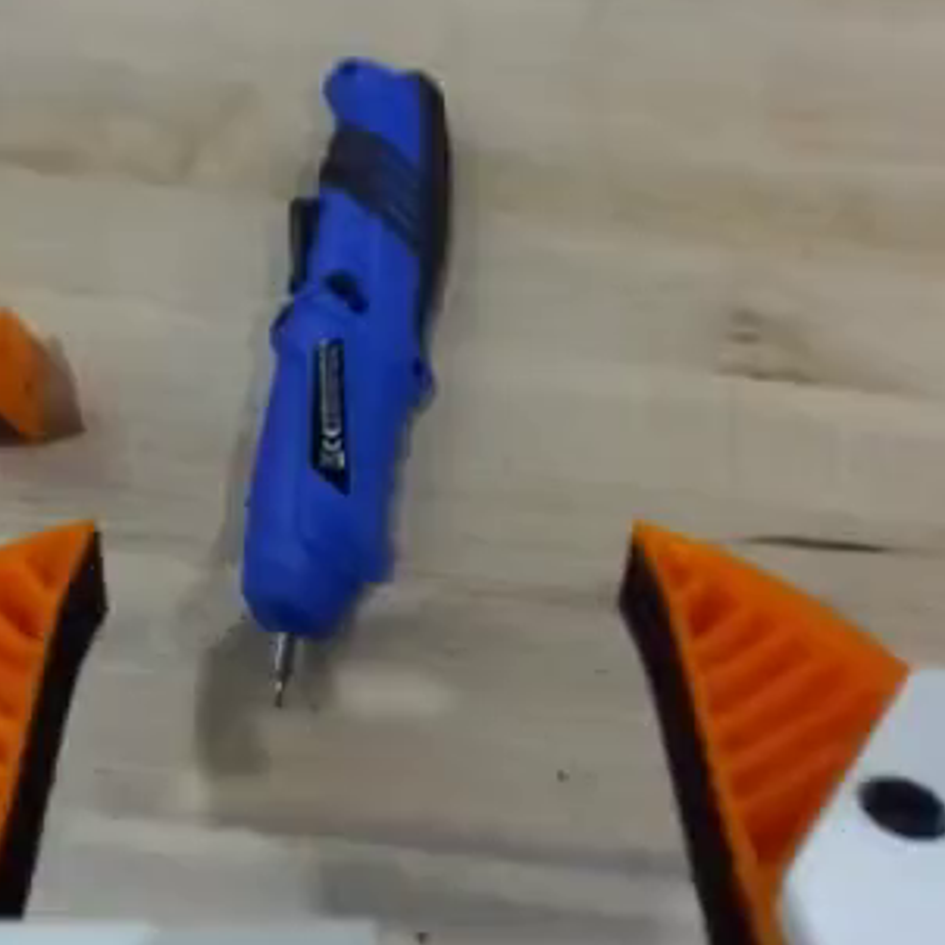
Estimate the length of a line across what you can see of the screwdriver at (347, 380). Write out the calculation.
Actual span ≈ 19.9 cm
Endpoints: (310, 640), (393, 70)
Apparent span = sqrt((393 - 310)^2 + (640 - 70)^2) = 576 px
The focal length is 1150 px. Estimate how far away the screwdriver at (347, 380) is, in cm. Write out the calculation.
Distance from the camera = focal length * actual span / apparent span = 1150 * 19.9 / 576 = 39.7 cm
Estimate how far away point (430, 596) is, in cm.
40.5
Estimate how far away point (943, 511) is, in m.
0.414
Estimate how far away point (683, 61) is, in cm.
44.2
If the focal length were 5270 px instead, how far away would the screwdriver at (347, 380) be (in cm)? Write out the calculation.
Distance from the camera = focal length * actual span / apparent span = 5270 * 19.9 / 576 = 182.1 cm
